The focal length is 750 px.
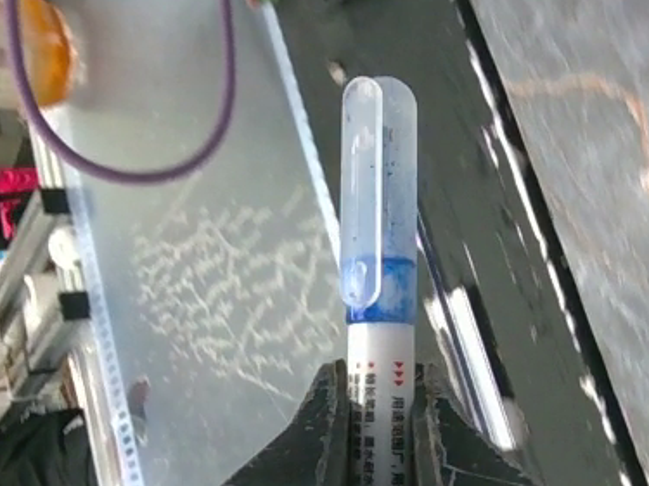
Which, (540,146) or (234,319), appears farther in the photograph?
(234,319)

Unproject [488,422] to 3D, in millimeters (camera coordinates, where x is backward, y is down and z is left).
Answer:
(-309, 77, -70)

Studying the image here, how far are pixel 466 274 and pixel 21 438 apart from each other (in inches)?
29.91

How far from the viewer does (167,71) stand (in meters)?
0.56

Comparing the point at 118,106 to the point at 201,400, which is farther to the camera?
the point at 118,106

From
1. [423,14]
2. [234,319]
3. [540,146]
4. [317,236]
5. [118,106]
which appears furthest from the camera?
[118,106]

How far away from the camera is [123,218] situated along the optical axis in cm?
63.5

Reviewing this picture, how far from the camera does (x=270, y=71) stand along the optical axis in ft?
1.44

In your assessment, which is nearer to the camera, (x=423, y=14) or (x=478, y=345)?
(x=478, y=345)

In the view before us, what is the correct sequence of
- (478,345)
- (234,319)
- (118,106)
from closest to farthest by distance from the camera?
(478,345), (234,319), (118,106)

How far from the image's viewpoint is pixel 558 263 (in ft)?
0.92

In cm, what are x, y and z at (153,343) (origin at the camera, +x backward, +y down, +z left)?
(-59.7, 8.0, 13.3)

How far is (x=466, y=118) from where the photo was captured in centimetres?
31.6

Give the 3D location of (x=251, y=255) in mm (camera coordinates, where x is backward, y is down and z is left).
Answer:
(-463, 8, 43)

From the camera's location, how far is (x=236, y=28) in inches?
18.49

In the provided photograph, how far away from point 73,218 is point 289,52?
395 mm

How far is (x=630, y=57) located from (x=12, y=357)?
0.78 m

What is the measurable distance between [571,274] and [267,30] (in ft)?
0.81

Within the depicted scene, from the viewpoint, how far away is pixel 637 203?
0.822 feet

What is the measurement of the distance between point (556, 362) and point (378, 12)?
184 millimetres

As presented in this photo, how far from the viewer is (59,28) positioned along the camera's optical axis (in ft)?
2.31

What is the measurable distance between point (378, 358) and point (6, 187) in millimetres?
2688

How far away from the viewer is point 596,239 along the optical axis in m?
0.26
